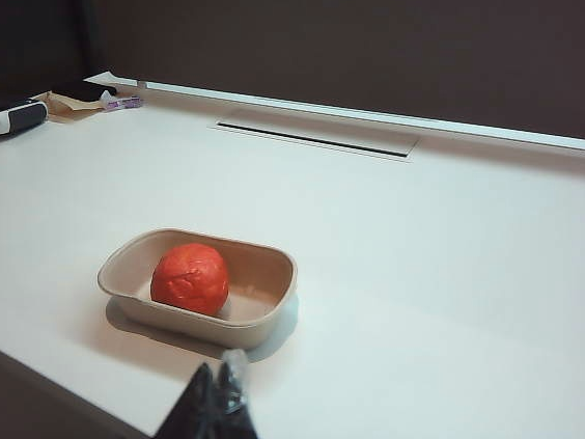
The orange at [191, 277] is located 32.8 centimetres from the end effector's fingertips.
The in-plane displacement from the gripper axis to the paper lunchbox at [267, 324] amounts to 0.9 centimetres right and 22.4 centimetres down.
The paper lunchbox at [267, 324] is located 31.2 centimetres from the end effector's fingertips.
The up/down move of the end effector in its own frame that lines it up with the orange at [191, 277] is 20.3 centimetres down.
